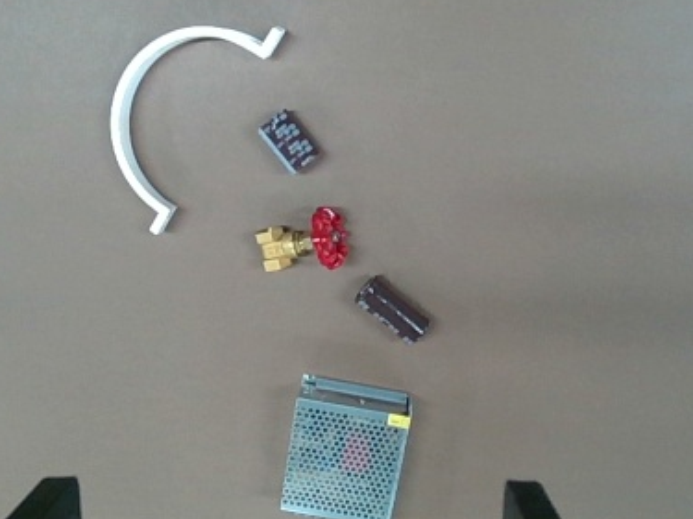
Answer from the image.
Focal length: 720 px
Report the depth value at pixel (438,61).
It's about 58.1 cm away.

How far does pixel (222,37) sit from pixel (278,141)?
About 9.9 cm apart.

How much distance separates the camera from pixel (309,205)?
About 61.4 cm.

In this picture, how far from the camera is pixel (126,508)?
It's roughly 68.9 cm from the lens.

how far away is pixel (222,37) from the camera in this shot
It's about 58.6 cm away.

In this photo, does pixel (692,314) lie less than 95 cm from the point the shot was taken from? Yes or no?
Yes

